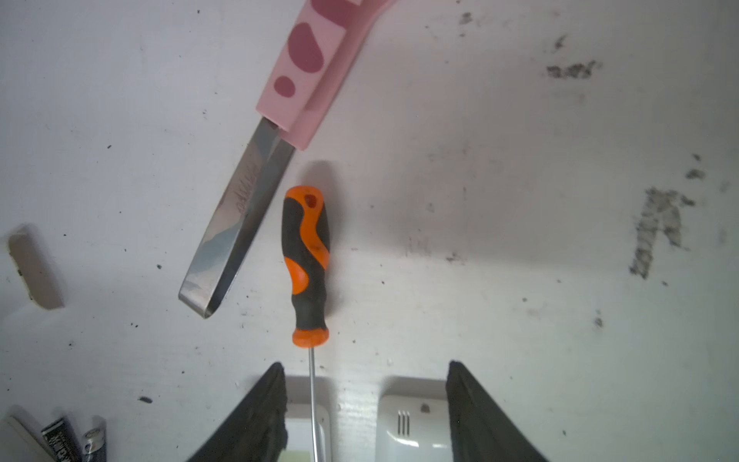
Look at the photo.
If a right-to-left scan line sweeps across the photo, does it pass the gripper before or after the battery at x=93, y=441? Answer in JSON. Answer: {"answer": "before"}
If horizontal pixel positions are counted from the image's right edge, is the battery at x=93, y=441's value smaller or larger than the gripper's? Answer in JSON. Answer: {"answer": "larger"}
